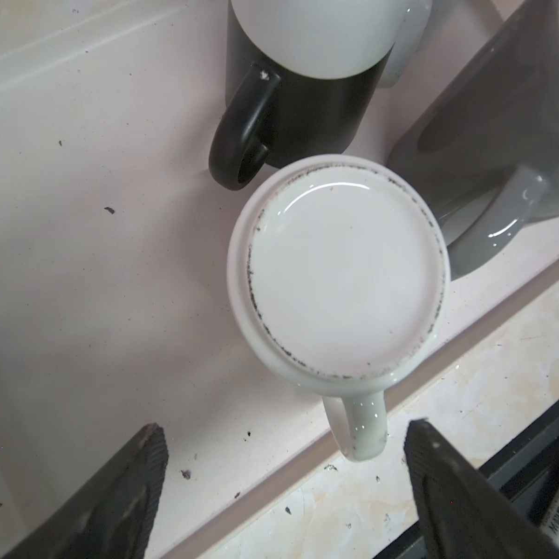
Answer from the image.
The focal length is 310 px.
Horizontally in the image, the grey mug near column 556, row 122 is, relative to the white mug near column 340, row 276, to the right.
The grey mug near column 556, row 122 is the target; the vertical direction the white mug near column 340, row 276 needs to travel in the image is up.
